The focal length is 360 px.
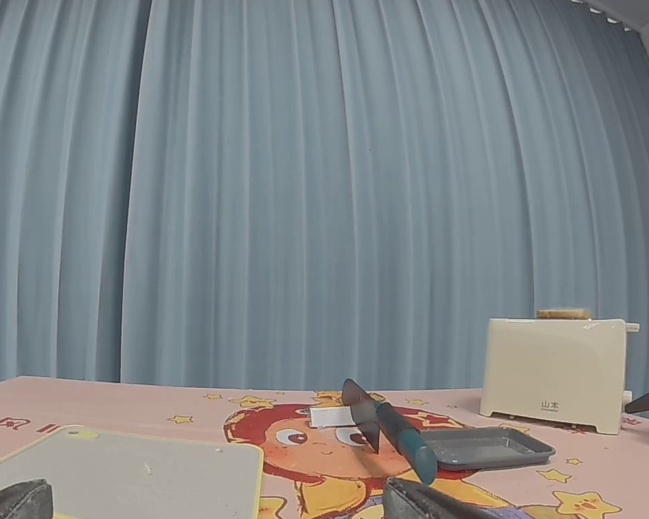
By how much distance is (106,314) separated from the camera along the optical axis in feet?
3.453

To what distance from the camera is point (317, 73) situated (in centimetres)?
140.8

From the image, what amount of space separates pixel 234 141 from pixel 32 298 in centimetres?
96.9

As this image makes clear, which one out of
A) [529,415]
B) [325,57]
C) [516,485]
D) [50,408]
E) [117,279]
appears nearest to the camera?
[516,485]

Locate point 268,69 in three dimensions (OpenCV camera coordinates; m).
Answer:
(-0.184, -0.759, 1.362)

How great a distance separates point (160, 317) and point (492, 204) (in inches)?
53.28

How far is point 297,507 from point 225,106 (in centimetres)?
136.3

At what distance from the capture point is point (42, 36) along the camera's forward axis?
117.9 centimetres

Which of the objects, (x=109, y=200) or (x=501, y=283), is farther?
(x=501, y=283)

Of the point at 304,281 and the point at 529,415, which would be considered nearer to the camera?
the point at 529,415

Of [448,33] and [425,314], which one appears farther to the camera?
[448,33]

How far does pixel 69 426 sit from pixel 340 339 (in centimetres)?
99.2

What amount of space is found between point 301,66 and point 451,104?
634 millimetres

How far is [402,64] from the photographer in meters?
1.493

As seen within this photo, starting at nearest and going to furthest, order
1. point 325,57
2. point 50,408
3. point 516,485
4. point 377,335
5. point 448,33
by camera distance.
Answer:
point 516,485
point 50,408
point 377,335
point 325,57
point 448,33

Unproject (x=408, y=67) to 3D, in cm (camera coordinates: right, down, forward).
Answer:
(38.6, -80.4, 149.6)

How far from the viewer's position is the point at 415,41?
153.4 centimetres

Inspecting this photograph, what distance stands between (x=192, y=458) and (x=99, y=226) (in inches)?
41.70

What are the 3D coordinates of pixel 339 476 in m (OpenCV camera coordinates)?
(0.025, 0.206, 0.315)

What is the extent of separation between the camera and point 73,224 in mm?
1083

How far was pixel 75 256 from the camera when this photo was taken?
1065 millimetres

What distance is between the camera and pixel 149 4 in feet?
4.329

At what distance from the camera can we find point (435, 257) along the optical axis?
4.628 ft
